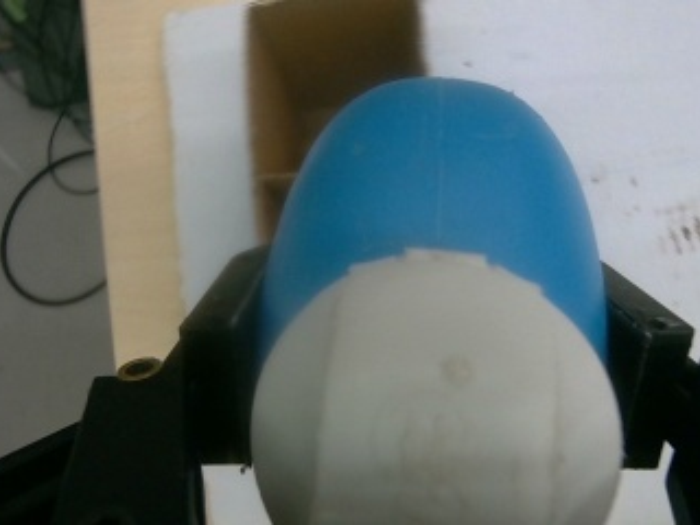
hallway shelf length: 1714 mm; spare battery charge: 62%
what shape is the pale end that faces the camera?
round, roughly circular
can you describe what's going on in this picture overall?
a black gripper is holding a blue object with a rounded top and a pale, whitish end facing the camera. behind it there's an open cardboard box on a white surface with some dark marks, over a light wooden table. off to the left you can see a grey floor and a looping black cable.
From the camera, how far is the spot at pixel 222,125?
around 0.444 m
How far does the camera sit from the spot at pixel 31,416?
around 1.170 m
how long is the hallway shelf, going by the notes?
the hallway shelf is 1714 mm long.
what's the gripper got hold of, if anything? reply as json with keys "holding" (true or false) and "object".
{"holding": true, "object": "blue object with a whitish end"}
